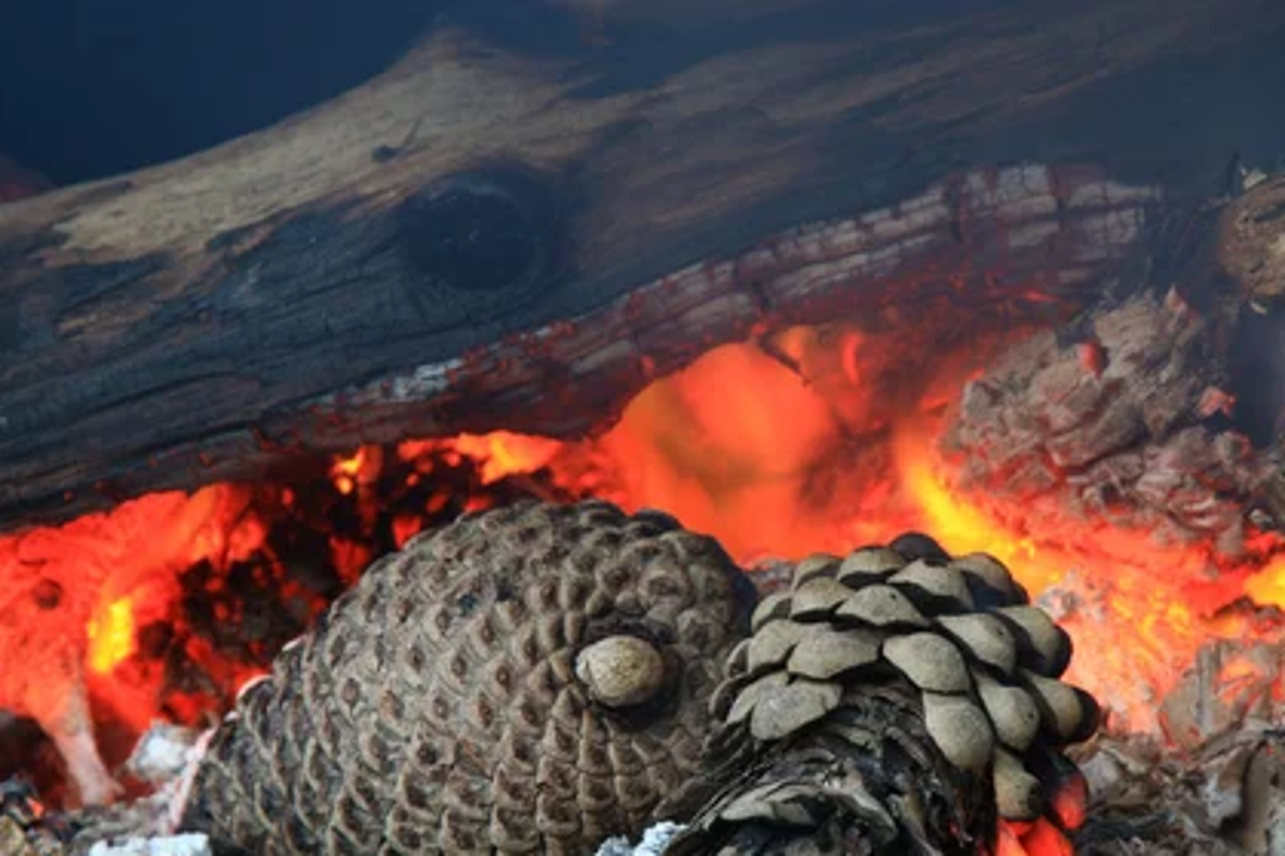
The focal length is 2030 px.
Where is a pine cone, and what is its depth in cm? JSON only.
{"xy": [479, 707], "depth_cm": 43.4}
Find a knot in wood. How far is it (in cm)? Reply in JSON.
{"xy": [486, 234], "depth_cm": 56.1}
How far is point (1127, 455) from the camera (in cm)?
55.9
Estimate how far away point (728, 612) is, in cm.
45.0
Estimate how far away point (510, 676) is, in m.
0.435
